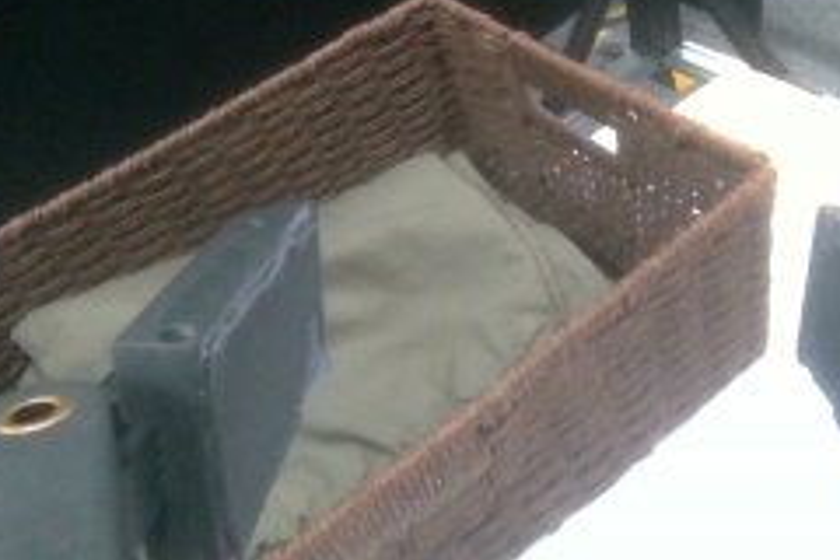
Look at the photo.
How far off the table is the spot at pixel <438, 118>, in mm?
about 48mm
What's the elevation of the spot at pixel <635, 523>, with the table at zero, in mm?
about 0mm
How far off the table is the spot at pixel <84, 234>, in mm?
about 88mm
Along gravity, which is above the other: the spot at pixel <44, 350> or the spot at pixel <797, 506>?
the spot at pixel <44, 350>
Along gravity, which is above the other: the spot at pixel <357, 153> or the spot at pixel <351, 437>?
the spot at pixel <357, 153>
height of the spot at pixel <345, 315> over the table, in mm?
about 21mm
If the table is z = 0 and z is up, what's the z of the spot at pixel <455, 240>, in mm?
about 43mm
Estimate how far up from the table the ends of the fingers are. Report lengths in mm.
about 245mm
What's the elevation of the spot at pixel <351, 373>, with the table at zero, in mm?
about 20mm
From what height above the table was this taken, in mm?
about 323mm
